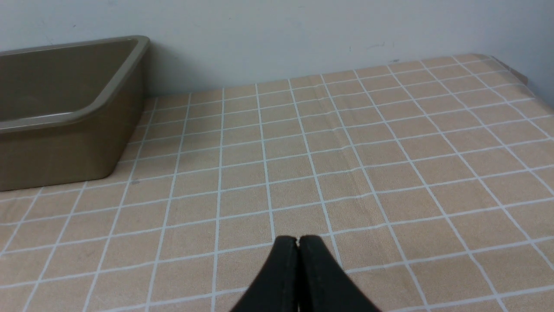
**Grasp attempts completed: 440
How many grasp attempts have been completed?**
440 grasp attempts

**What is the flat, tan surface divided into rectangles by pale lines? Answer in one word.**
Floor

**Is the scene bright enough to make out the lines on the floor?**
Yes, the scene is lit well enough for the lines to show clearly.

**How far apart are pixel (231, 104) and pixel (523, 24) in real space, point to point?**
17.0 inches

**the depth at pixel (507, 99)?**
18.3 inches

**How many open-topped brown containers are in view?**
There is one open-topped brown container.

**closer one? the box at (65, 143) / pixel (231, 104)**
the box at (65, 143)

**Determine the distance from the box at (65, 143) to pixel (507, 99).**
19.0 inches

